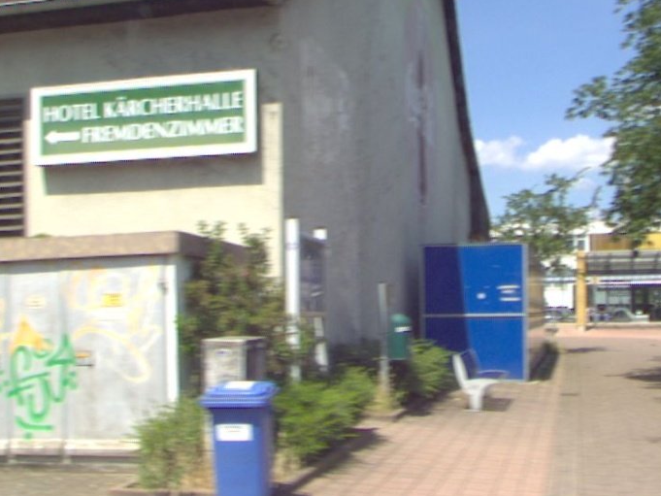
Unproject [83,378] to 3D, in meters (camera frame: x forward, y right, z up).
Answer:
(8.95, -2.34, -1.19)

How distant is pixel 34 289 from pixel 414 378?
5.61 metres

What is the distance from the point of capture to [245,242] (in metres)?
9.31

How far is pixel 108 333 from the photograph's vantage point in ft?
29.3

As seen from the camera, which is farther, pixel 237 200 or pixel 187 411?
pixel 237 200

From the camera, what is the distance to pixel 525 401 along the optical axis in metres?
15.0

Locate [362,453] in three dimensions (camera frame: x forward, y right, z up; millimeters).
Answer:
(9358, 317, -1970)

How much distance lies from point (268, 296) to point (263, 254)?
462mm

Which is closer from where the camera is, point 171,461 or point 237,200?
point 171,461

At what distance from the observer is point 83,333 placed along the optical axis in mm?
8975

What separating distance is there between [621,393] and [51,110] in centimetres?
1067

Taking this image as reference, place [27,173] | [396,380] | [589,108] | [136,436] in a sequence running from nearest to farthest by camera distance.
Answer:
[136,436] < [27,173] < [396,380] < [589,108]

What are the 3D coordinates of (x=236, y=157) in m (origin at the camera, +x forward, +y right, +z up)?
(11.12, -1.09, 1.00)

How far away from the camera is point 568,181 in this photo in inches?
1192

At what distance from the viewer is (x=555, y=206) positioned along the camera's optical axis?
2966cm

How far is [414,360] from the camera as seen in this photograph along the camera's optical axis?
13.0 metres

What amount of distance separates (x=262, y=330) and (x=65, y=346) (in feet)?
6.23

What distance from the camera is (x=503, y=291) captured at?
59.2 feet

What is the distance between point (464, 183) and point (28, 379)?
71.2 feet

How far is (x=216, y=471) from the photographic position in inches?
285

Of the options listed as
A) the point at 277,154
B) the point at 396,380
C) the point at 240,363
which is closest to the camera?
the point at 240,363

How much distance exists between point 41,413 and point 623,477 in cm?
550
